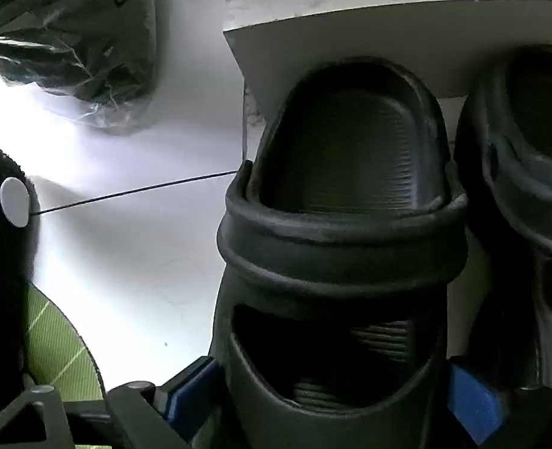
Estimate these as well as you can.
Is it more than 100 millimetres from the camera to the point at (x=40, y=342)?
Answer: Yes.
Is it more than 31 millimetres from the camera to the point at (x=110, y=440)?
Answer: Yes.
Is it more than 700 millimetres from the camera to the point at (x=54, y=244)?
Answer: No.
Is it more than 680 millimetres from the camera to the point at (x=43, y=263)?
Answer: No.
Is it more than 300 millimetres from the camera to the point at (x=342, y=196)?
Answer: No.
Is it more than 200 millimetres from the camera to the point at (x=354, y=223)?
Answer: No.
